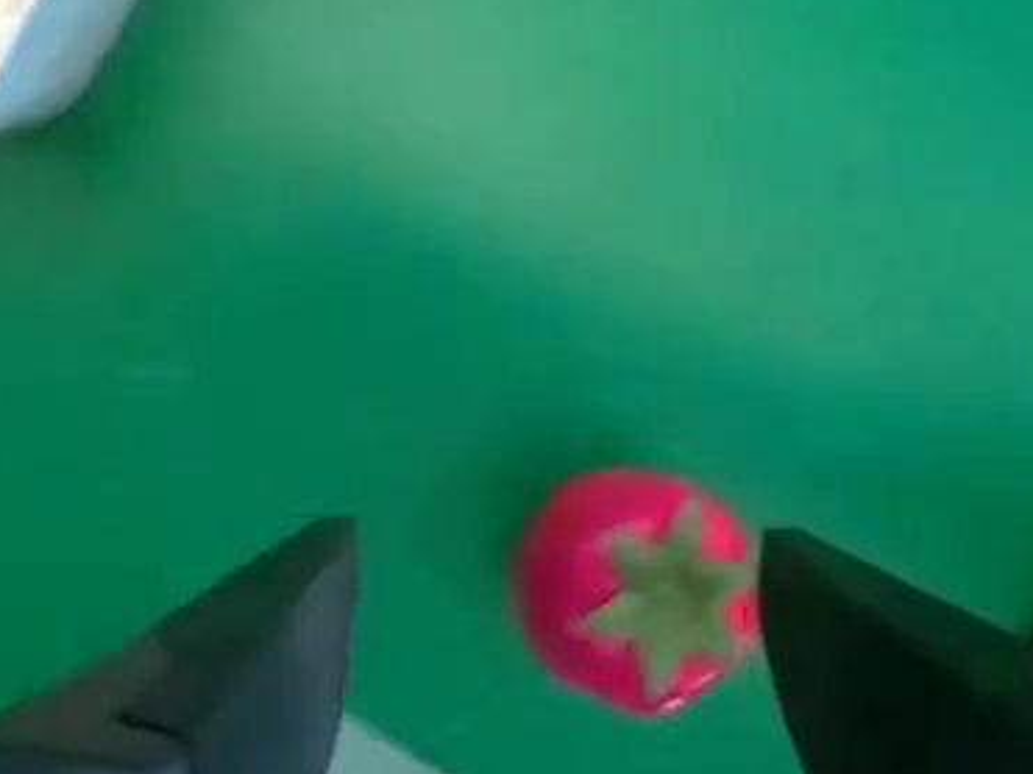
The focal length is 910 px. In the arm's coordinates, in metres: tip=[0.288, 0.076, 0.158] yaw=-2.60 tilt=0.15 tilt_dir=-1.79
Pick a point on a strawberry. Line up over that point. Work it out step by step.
Strawberry: at (647, 588)
Going straight down, the gripper lands at: (460, 325)
Gap right in the image ~ 0.042 m
Gap up in the image ~ -0.058 m
Image right, in the arm's axes = (cos(yaw), sin(yaw)) = (cos(-2.60), sin(-2.60)) = (-0.857, -0.516)
Image up, in the arm's axes = (-sin(yaw), cos(yaw)) = (0.516, -0.857)
Move = gap right * image right + gap up * image up = 0.042 * (-0.857, -0.516) + (-0.058) * (0.516, -0.857) = (-0.066, 0.028) m
New position = tip + move = (0.288, 0.076) + (-0.066, 0.028) = (0.222, 0.104) m
Distance to move = sqrt((-0.066)**2 + 0.028**2) = 0.072 m
Lined up already (within 0.02 m)? 0.072 >= 0.02, so no
